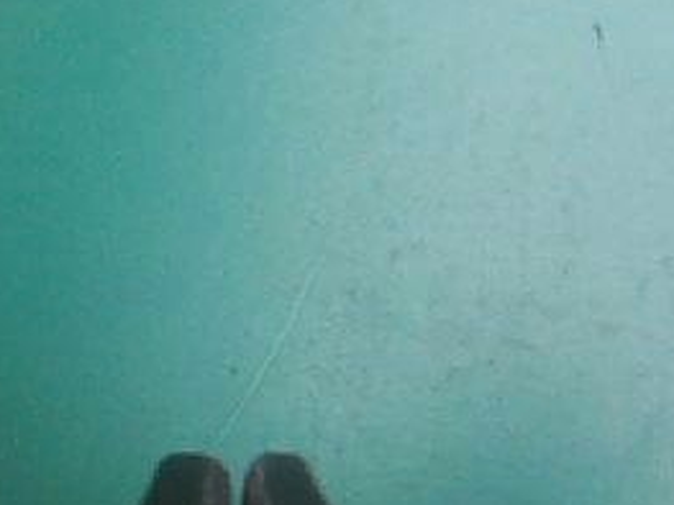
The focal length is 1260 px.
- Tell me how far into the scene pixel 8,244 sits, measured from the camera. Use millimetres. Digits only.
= 318
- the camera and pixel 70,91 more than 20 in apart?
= No
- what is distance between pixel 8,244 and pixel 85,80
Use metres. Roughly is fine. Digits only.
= 0.05
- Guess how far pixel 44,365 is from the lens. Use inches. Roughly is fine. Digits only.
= 12
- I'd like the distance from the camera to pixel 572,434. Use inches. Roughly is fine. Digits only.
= 11
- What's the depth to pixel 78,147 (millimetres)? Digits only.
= 319
